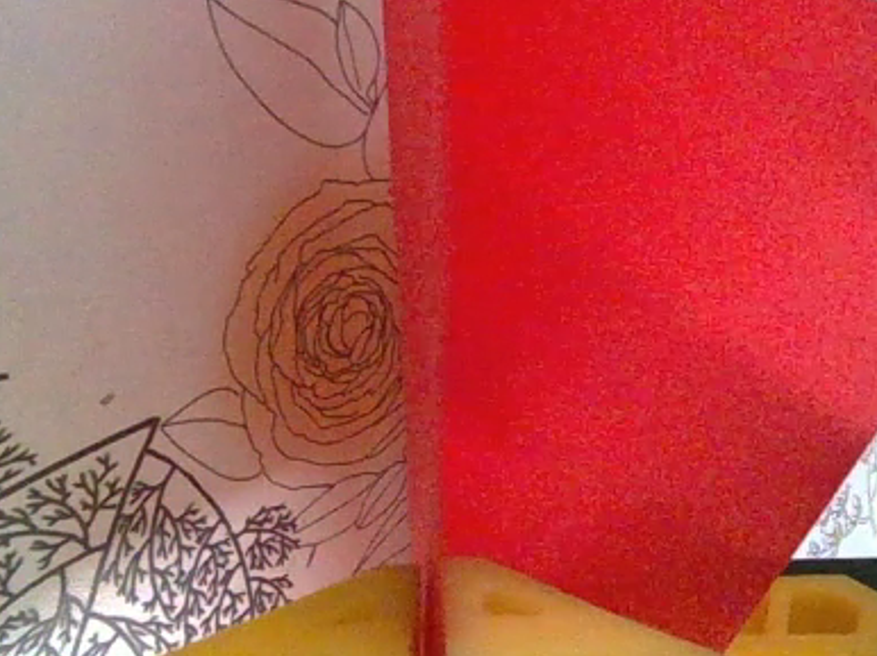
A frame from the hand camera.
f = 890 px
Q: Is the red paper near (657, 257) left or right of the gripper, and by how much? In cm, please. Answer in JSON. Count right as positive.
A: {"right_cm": 2.7}
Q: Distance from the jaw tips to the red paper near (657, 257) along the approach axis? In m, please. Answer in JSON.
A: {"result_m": 0.028}
